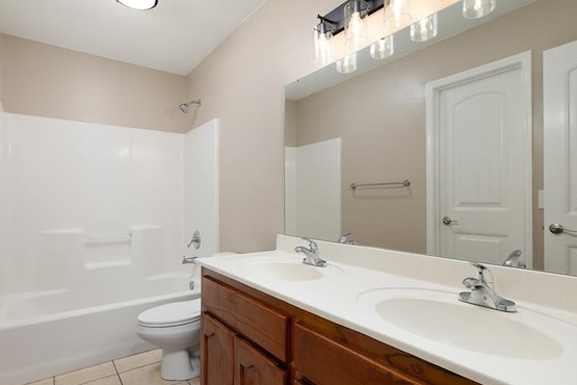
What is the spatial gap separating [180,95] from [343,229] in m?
2.52

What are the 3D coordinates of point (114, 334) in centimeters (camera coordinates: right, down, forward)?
(-126, 103, 207)

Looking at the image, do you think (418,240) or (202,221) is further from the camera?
(202,221)

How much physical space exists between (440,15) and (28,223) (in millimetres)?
3101

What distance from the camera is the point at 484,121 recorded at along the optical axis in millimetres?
1088

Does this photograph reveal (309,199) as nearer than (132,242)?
Yes

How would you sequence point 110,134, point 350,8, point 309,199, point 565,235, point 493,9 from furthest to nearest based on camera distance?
point 110,134 → point 309,199 → point 350,8 → point 493,9 → point 565,235

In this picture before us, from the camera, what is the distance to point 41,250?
2393 mm

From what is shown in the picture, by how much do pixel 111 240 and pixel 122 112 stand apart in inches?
48.2

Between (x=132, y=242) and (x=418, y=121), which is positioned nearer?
(x=418, y=121)

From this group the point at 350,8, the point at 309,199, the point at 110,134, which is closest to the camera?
the point at 350,8

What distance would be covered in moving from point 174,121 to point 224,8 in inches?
54.6

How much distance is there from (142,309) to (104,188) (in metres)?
1.23

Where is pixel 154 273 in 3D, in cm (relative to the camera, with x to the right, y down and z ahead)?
(-136, 82, 294)

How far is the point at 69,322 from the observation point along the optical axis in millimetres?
1912

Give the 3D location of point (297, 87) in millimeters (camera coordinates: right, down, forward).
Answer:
(51, -615, 1814)

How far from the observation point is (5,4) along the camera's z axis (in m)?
2.00

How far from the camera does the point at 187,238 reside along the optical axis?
10.2ft

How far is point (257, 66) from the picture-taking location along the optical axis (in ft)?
7.01

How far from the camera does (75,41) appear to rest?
2478mm

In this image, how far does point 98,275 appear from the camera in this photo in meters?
2.62

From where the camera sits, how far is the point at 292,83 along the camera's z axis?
1.83 meters

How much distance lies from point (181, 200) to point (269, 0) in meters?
2.04
